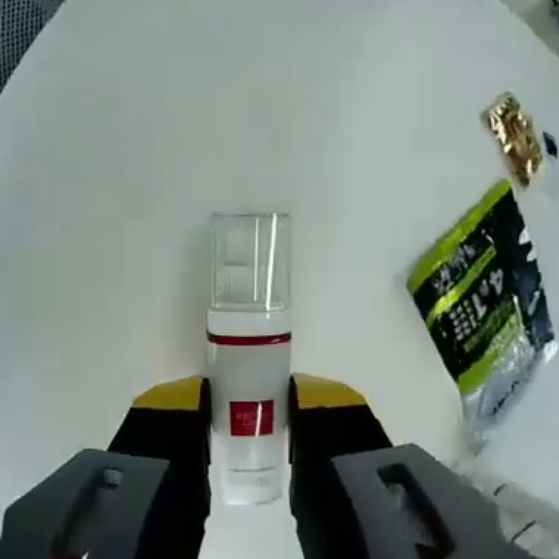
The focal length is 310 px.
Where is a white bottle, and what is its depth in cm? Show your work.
Location: (249, 314)
Edges: (209, 358), (289, 358)
Size in pixels = 289 - 209 = 80 px
Real size ≈ 2.7 cm
Distance from the camera = focal length * real size / size in pixels = 310 * 2.7 / 80 = 10.5 cm
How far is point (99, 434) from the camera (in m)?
0.115
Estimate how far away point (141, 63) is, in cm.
12.7
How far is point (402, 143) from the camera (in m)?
0.140
